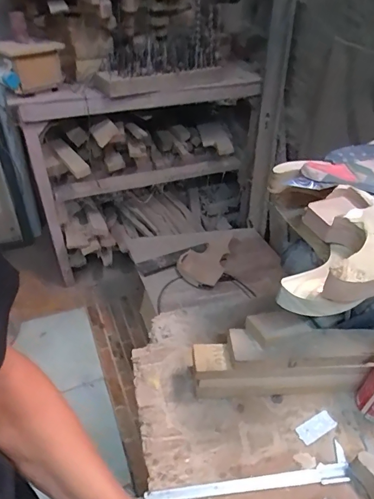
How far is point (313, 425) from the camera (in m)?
0.674
